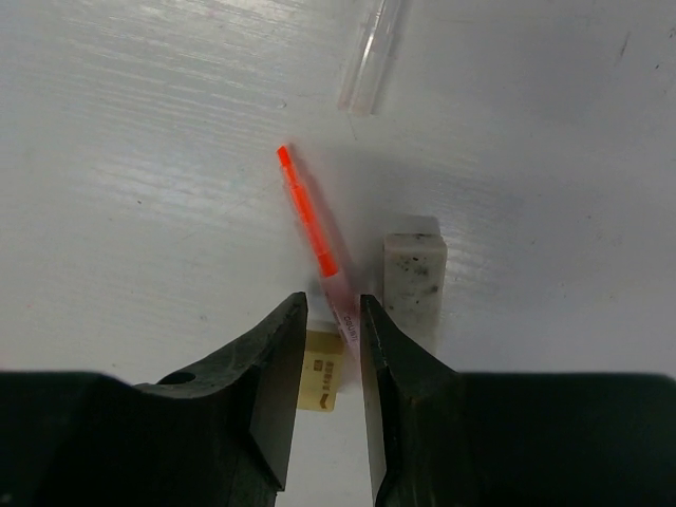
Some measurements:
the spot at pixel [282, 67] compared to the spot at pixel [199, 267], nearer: the spot at pixel [282, 67]
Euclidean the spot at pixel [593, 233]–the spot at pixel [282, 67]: 11.5 centimeters
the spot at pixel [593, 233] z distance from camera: 14.0 centimeters
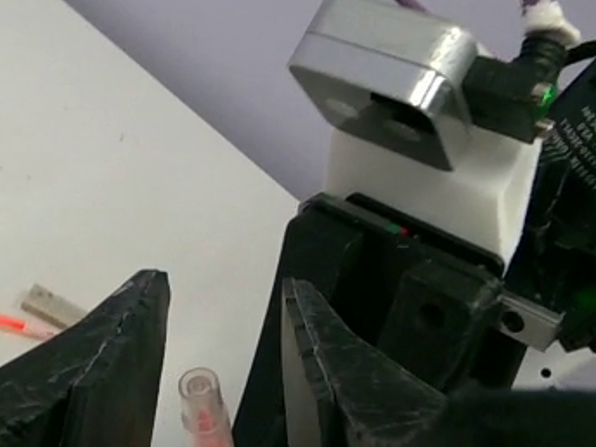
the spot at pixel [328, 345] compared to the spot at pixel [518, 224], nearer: the spot at pixel [328, 345]
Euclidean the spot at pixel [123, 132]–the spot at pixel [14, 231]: 19.6 centimeters
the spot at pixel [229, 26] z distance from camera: 79.3 centimeters
